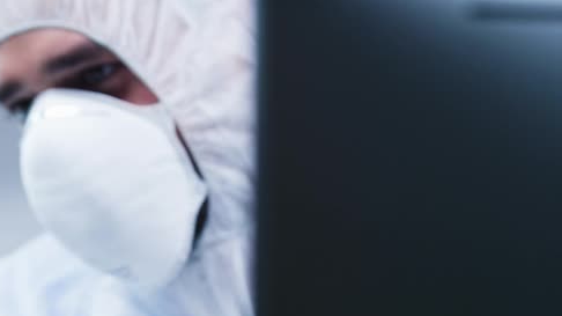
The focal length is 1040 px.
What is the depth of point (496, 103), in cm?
41.4
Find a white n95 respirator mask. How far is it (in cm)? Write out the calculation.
Pixel: (111, 184)
Endpoints: (39, 96), (180, 267)
Apparent size = sqrt((180 - 39)^2 + (267 - 96)^2) = 222 px
Real size ≈ 13.5 cm
Depth = focal length * real size / apparent size = 1040 * 13.5 / 222 = 63.2 cm
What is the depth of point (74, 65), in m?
0.670
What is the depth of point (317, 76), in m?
0.407
